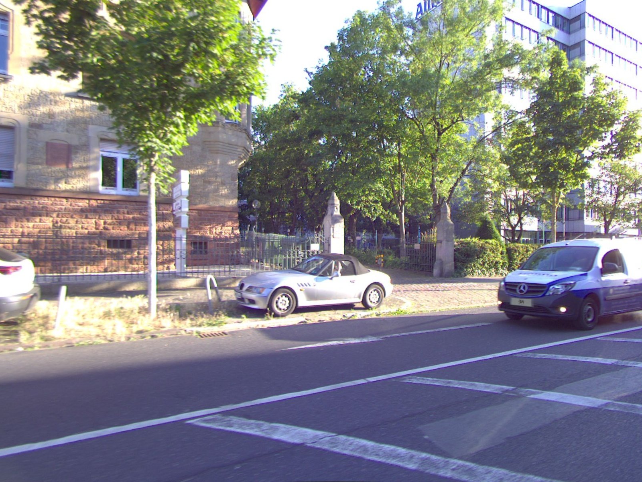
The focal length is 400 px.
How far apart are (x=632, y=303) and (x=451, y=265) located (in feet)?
31.4

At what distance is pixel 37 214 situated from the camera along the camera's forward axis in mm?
13692

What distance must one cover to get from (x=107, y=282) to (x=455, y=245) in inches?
557

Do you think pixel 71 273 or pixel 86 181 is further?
pixel 86 181

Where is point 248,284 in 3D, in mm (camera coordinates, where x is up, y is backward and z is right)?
(-920, -8683, -1578)

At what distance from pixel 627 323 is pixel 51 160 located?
1717 cm

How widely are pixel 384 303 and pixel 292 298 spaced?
260 centimetres

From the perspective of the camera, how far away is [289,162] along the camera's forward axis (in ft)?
91.2

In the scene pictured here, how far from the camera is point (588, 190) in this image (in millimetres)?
39346

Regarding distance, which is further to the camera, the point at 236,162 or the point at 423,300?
the point at 236,162

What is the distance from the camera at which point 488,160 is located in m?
19.8

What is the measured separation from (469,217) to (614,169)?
14128 mm

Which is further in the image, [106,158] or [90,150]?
[106,158]

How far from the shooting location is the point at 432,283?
14.4 metres

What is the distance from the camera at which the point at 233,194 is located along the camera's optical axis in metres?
19.0

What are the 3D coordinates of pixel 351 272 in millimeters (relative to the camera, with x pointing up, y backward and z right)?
(-742, -9455, 741)

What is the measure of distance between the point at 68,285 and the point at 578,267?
40.7 ft

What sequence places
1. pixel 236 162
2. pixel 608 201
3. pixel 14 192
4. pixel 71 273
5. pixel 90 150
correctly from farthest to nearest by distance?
pixel 608 201
pixel 236 162
pixel 90 150
pixel 14 192
pixel 71 273

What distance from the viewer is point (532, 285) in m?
8.12

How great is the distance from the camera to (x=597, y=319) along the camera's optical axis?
25.3 feet

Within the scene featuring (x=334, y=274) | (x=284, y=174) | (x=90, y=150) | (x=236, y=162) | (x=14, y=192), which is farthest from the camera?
(x=284, y=174)

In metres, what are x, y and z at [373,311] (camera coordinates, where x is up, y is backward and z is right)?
(-1.64, -9.48, 1.27)

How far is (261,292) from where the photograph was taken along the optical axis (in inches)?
330
